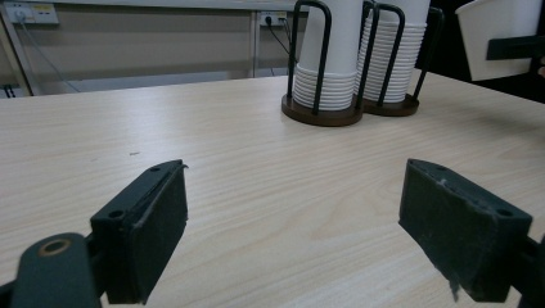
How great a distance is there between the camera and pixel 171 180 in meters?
0.09

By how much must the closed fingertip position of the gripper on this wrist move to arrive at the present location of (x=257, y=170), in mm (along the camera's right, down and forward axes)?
(-22, 6, 128)

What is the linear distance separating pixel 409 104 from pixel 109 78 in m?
1.56

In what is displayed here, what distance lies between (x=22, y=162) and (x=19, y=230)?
0.09 meters

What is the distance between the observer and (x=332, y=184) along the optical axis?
0.758 feet

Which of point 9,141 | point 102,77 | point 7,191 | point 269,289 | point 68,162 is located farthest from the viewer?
point 102,77

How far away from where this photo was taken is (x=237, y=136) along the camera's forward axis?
293mm

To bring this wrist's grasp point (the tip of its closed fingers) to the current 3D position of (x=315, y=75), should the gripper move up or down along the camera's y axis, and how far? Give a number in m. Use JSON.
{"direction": "up", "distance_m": 0.099}

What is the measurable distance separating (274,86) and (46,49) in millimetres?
1399

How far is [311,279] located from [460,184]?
0.333 feet

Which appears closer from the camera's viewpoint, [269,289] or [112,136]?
[269,289]

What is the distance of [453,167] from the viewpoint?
267 millimetres

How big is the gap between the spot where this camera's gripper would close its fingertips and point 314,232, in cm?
8.4

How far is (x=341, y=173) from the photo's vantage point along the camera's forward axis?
0.802 feet

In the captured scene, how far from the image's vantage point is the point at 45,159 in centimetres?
23.6

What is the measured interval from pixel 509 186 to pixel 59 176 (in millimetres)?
377

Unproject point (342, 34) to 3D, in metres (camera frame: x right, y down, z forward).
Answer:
(0.076, -0.130, 0.301)

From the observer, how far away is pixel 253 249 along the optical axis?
0.17 metres

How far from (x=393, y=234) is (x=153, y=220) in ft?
0.54

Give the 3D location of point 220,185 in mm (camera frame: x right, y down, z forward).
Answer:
(-41, 25, 221)

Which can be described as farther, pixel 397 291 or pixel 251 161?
pixel 251 161

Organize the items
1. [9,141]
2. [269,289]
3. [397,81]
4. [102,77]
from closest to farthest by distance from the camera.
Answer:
1. [269,289]
2. [9,141]
3. [397,81]
4. [102,77]

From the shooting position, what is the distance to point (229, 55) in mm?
1702

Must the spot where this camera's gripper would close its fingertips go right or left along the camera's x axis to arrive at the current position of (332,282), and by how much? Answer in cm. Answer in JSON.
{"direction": "right", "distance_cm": 2.3}

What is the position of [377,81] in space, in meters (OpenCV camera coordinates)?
(0.138, -0.096, 0.367)

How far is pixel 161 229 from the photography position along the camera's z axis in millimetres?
78

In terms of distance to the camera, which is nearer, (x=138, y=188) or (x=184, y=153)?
(x=138, y=188)
